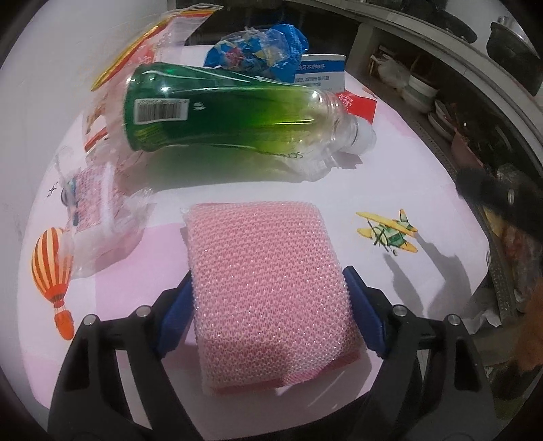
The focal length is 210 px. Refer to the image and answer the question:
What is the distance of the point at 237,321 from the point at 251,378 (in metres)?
0.03

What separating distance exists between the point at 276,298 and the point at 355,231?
9.6cm

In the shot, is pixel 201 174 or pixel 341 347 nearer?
pixel 341 347

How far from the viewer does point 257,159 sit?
0.18m

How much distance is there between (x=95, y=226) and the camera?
0.302 ft

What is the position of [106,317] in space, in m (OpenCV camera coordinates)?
(-0.109, 0.066, 0.091)

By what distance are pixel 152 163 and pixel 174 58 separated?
358 millimetres

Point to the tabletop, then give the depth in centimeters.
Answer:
(390,183), 19.9 centimeters

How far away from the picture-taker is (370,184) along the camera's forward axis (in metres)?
0.19

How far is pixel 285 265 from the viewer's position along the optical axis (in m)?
0.10

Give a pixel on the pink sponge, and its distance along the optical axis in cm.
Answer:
(268, 282), 9.5 cm

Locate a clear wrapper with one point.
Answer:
(98, 220)

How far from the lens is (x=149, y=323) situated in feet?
0.20

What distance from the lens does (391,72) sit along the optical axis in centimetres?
72.6

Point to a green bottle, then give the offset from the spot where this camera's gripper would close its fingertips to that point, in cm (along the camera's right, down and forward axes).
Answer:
(230, 112), offset (-2.7, -10.2, -0.9)

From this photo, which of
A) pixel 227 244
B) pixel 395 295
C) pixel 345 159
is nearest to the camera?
pixel 227 244

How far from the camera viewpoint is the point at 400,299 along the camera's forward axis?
13.1 centimetres

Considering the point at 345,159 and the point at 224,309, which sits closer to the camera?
the point at 224,309

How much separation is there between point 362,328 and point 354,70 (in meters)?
1.21

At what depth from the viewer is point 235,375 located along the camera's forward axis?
0.232ft

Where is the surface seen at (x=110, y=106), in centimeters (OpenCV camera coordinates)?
(-10.3, -7.0, 8.8)
